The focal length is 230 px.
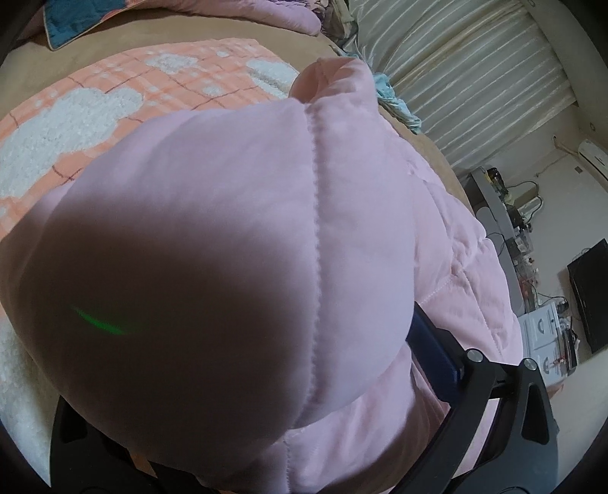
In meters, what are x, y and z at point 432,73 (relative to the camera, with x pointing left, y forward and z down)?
(-1.260, 1.582, -1.652)

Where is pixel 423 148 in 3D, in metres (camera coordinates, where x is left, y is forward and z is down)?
(-0.505, 0.835, -0.397)

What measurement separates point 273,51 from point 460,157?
255.0 cm

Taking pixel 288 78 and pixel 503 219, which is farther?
pixel 503 219

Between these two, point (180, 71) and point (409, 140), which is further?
point (409, 140)

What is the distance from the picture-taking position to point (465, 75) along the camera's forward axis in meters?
1.43

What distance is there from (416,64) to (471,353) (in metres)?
2.55

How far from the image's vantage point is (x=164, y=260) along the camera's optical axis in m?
0.05

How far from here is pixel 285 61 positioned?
0.38 metres

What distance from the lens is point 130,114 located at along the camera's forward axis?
0.428 ft

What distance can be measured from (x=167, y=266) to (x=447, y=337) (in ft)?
0.32

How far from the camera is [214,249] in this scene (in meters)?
0.05

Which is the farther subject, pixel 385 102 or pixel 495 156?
pixel 495 156

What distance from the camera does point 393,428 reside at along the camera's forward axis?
7.2 centimetres

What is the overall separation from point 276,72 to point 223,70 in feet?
0.36

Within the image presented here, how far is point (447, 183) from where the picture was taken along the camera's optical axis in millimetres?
834

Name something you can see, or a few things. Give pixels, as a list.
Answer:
- cluttered desk (505, 227)
- tan bed (429, 148)
- large pink quilted puffer jacket (236, 243)

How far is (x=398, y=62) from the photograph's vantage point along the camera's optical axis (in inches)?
64.25
